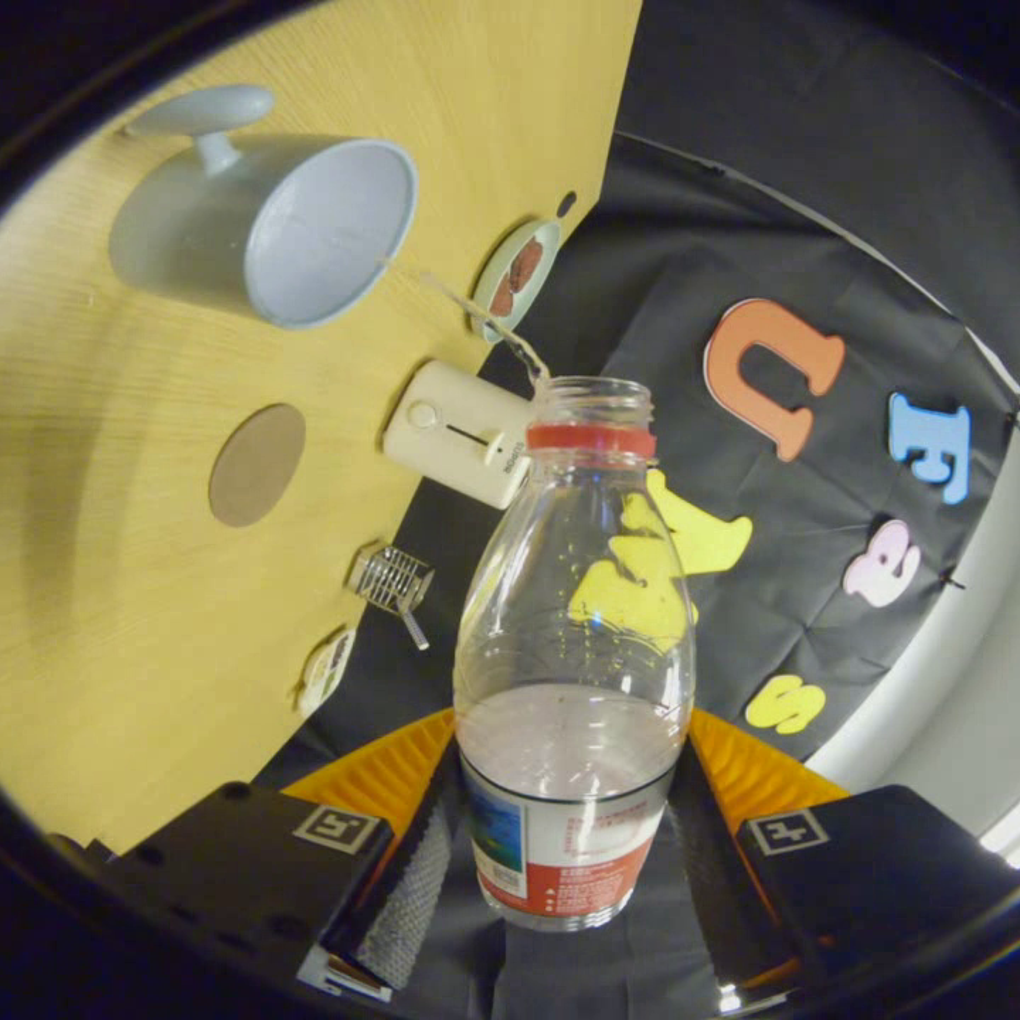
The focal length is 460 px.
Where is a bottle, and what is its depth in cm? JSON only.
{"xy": [577, 618], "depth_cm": 9.7}
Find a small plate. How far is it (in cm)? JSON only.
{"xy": [539, 231], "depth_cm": 46.8}
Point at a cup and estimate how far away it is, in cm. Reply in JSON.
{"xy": [262, 228], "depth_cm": 9.4}
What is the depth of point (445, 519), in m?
0.834
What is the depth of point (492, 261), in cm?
45.0
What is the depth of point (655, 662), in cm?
9.8
